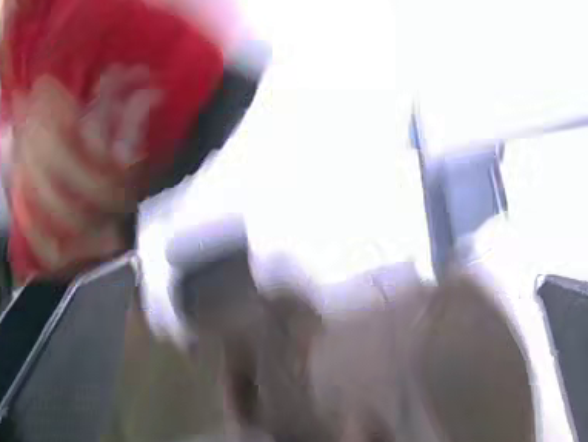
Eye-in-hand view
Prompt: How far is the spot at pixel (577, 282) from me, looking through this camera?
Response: I'd estimate 0.097 meters.

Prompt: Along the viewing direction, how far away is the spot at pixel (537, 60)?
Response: Its depth is about 0.907 meters.

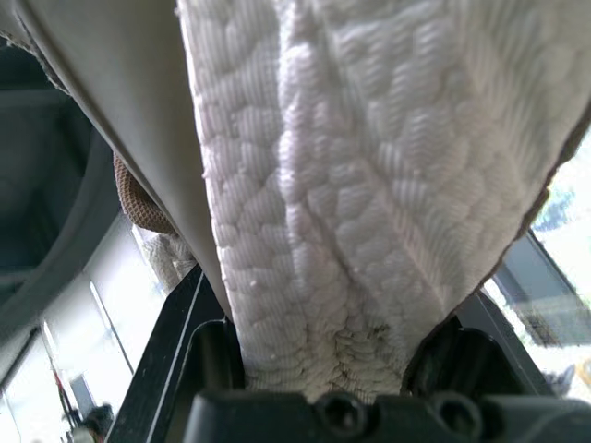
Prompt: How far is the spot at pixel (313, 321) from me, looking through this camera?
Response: I'd estimate 0.062 meters.

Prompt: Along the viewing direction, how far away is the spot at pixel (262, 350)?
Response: Its depth is about 0.065 meters.

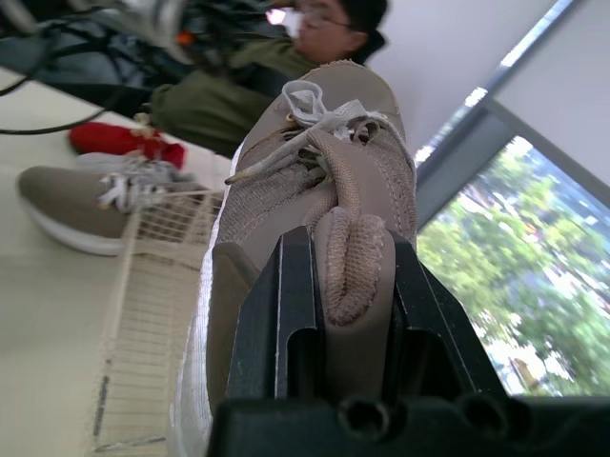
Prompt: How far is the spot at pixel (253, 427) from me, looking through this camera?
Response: I'd estimate 0.050 meters.

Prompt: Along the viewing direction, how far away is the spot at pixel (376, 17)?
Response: Its depth is about 0.873 meters.

